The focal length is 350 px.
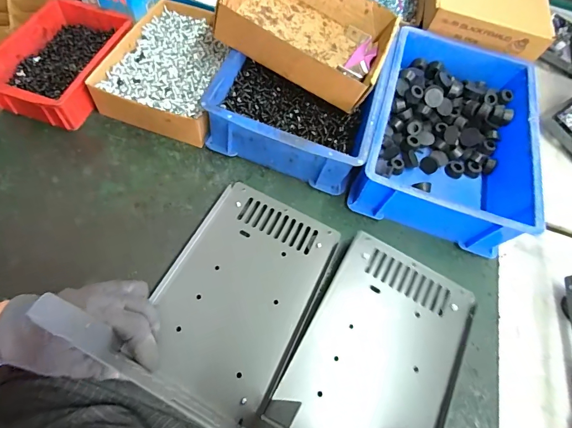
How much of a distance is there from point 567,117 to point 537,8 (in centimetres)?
21.2

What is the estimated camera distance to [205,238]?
402 millimetres

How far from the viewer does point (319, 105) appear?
48.5 cm

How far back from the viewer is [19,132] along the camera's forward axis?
17.55 inches

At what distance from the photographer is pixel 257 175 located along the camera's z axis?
465 mm

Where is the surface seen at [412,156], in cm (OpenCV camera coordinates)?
(17.9, -8.2, 50.0)

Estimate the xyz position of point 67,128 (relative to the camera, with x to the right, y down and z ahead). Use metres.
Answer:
(-0.297, -0.116, 0.453)

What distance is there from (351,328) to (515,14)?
0.647m

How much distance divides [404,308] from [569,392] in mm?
200

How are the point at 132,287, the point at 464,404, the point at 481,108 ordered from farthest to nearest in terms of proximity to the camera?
1. the point at 481,108
2. the point at 464,404
3. the point at 132,287

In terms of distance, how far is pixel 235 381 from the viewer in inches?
13.44

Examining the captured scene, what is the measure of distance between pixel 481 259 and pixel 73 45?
2.124ft

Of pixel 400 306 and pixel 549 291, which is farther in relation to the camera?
pixel 549 291

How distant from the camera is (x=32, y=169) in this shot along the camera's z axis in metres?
0.430

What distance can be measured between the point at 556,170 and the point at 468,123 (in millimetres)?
220

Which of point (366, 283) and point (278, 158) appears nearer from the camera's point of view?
point (366, 283)

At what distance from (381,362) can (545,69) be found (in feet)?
2.187

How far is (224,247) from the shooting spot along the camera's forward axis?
0.401 m

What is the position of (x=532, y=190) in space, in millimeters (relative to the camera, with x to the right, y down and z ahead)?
(284, -28, 416)

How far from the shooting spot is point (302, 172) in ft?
1.493

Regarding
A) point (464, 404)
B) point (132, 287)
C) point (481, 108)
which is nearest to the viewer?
point (132, 287)

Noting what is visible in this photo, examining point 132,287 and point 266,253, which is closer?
point 132,287

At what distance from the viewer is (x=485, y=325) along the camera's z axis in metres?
0.424
